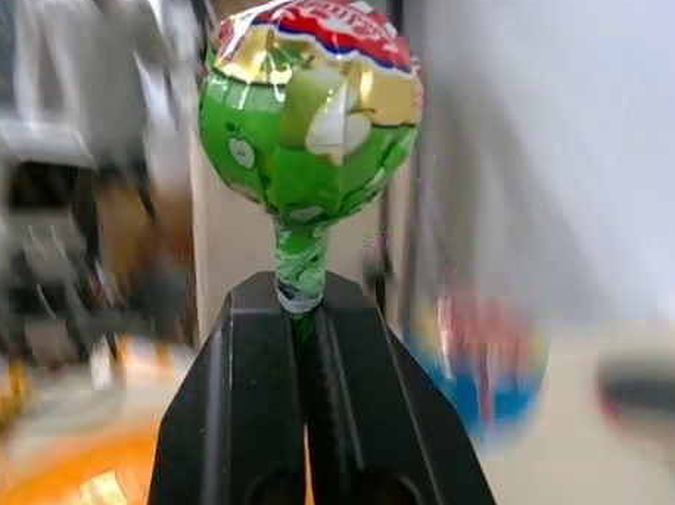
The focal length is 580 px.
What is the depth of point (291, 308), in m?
0.08
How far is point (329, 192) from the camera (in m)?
0.07
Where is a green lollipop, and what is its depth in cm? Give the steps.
Pixel: (310, 100)
Opposite edges: (228, 186), (423, 89)
Apparent size = sqrt((423 - 228)^2 + (186 - 89)^2) = 218 px
Real size: about 2.8 cm
Depth = focal length * real size / apparent size = 580 * 2.8 / 218 = 7.4 cm
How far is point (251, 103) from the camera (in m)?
0.07
